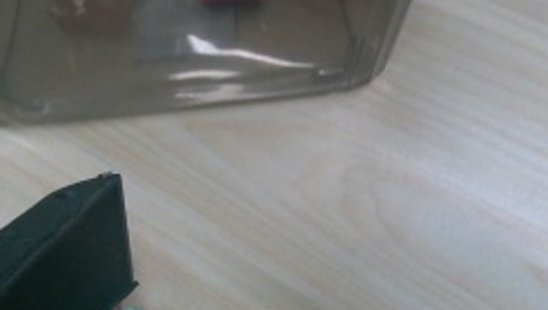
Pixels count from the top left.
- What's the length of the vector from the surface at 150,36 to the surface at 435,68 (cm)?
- My estimate is 14.0 centimeters.
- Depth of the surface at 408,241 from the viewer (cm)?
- 19.3 centimeters from the camera.
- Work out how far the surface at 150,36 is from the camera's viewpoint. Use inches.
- Looks like 9.6 inches.
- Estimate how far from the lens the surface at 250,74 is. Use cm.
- 23.0 centimeters.
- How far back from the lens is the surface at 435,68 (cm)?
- Maybe 22.6 centimeters.
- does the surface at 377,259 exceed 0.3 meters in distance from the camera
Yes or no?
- No
